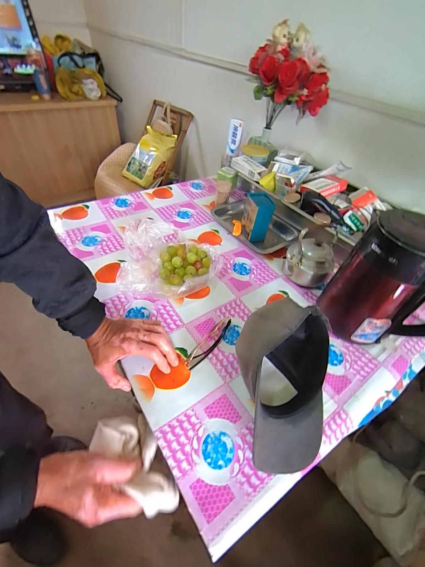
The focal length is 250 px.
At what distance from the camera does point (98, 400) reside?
115.6 centimetres

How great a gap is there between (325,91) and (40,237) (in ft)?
2.845

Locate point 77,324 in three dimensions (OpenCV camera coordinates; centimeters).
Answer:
(-23.3, 7.0, 43.2)

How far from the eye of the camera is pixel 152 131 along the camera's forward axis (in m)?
1.656

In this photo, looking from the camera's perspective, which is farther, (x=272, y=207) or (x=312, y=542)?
(x=312, y=542)

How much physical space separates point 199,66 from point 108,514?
1.682 metres

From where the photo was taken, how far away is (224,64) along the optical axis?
3.765 feet

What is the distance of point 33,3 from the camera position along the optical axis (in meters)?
1.544

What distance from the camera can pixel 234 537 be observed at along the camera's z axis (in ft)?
1.088

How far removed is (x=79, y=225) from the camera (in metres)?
0.755

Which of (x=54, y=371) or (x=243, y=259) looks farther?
(x=54, y=371)

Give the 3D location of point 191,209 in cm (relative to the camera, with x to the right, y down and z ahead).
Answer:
(-7.4, -25.7, 86.9)

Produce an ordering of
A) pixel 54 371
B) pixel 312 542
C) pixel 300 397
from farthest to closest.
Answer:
pixel 54 371
pixel 312 542
pixel 300 397

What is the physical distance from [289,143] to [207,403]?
943 millimetres

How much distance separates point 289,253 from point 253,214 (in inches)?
6.11

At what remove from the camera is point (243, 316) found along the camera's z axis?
1.892 feet

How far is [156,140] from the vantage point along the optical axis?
1.616 metres

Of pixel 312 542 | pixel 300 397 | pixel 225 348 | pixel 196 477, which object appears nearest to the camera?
pixel 196 477

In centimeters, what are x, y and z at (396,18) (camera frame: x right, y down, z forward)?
(48.8, -70.1, 66.4)

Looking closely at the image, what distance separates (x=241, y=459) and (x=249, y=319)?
21.6cm

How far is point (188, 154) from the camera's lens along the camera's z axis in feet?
6.033

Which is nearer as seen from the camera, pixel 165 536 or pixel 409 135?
pixel 409 135

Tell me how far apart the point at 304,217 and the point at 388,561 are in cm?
114.1
